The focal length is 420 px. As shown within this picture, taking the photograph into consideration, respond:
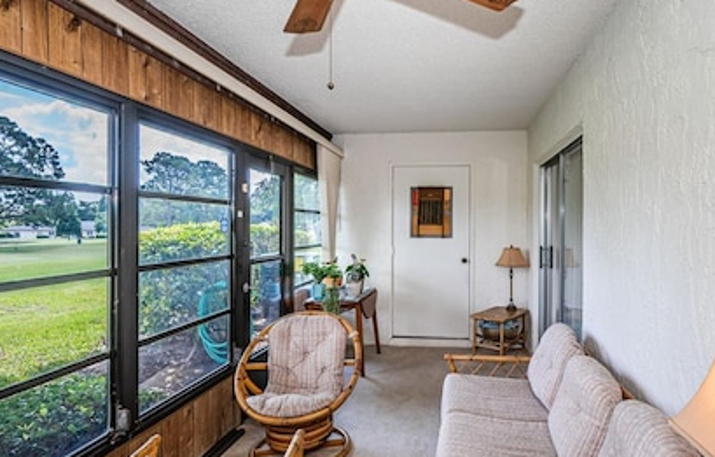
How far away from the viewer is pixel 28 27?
175cm

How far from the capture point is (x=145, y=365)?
237 centimetres

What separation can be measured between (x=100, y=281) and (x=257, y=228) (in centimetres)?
150

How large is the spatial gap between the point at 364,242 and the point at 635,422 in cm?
389

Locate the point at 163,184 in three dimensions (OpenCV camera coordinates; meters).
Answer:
(-1.06, -0.24, 2.53)

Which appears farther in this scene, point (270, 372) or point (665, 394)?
point (270, 372)

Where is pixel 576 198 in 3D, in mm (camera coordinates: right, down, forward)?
(1578, -214, 2818)

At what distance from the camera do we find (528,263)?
4286 millimetres

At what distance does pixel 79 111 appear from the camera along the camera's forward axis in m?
2.03

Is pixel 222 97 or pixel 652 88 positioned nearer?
pixel 652 88

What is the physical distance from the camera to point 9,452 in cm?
175

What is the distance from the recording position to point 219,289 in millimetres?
3036

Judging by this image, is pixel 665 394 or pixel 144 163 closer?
pixel 665 394

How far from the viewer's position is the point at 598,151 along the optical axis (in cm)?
213

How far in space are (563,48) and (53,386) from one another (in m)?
3.05

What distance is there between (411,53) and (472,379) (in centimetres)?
206

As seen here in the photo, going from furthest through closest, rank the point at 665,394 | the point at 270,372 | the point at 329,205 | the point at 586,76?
the point at 329,205 > the point at 270,372 > the point at 586,76 > the point at 665,394

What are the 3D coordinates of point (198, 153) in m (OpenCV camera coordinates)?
(-0.98, -0.48, 2.85)

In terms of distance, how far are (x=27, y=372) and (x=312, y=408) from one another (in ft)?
4.26

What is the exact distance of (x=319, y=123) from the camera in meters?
4.55

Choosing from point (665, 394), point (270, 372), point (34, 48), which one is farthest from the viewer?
point (270, 372)

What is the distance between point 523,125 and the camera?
14.0ft

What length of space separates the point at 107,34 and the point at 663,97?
7.78 ft
